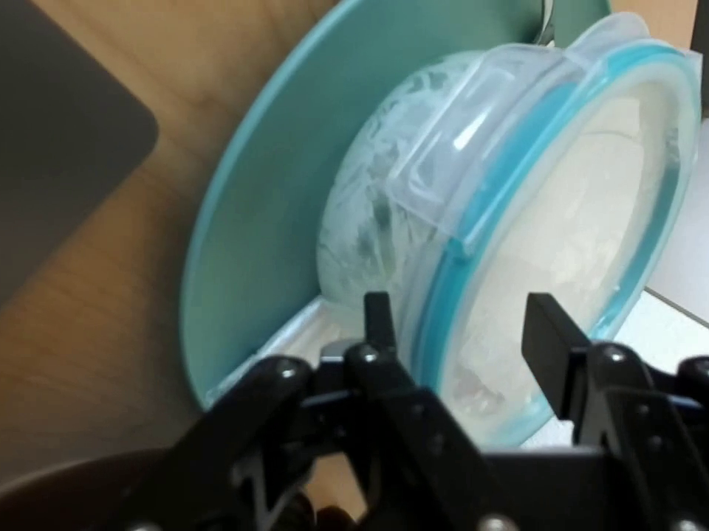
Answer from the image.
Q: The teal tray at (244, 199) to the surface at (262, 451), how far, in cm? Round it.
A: 10
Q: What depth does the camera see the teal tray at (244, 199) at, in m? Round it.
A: 0.18
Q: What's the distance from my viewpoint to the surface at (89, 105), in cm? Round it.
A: 13
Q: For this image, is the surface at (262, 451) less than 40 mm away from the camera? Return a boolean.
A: false
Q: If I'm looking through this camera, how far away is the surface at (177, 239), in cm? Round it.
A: 19
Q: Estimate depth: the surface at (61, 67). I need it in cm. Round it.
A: 13
